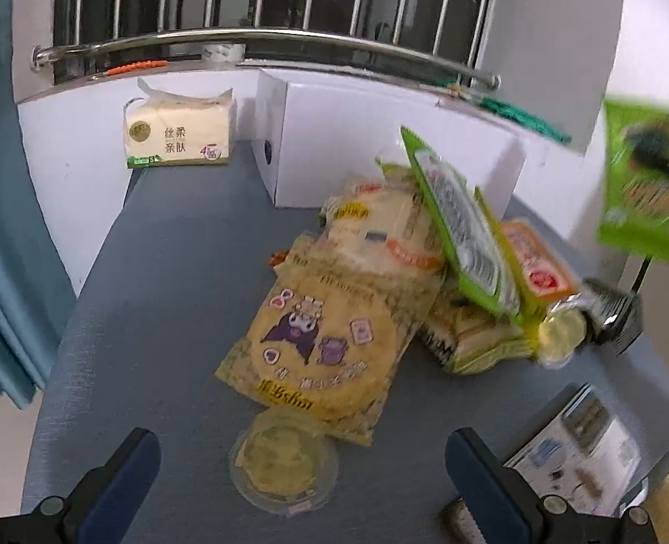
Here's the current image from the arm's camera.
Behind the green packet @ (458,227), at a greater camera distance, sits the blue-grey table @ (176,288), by 4 centimeters.
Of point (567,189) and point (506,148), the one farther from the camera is point (567,189).
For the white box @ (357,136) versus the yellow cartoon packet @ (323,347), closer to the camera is the yellow cartoon packet.
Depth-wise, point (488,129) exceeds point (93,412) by 19 centimeters.
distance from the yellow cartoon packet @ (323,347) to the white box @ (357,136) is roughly 21 centimeters
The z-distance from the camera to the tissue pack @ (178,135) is 36 centimeters.
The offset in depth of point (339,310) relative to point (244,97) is -29 centimeters.
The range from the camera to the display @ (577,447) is 15 centimeters.
